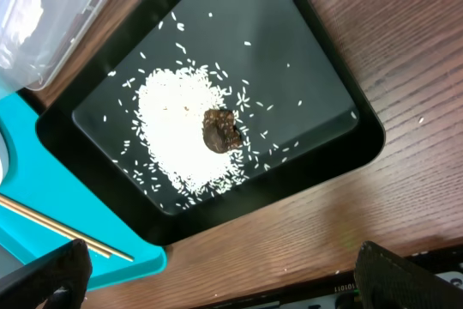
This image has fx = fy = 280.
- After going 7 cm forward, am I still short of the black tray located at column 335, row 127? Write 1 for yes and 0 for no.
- 1
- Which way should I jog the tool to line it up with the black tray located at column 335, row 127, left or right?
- right
